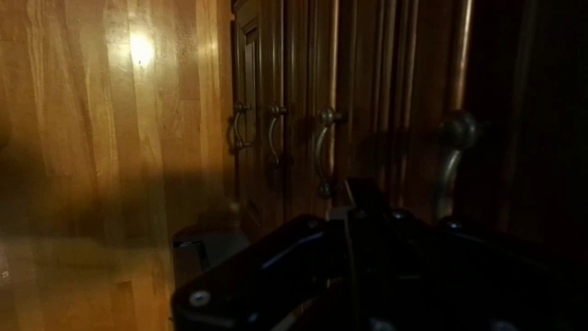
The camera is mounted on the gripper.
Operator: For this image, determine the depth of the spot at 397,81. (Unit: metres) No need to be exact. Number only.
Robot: 0.26
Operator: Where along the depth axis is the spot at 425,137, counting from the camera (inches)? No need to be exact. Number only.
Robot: 9
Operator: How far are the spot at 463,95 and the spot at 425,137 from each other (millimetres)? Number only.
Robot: 39
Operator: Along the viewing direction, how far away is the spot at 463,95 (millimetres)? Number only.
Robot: 203
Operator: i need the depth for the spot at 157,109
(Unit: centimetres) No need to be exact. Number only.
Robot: 85
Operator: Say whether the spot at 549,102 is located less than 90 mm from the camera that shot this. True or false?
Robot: false
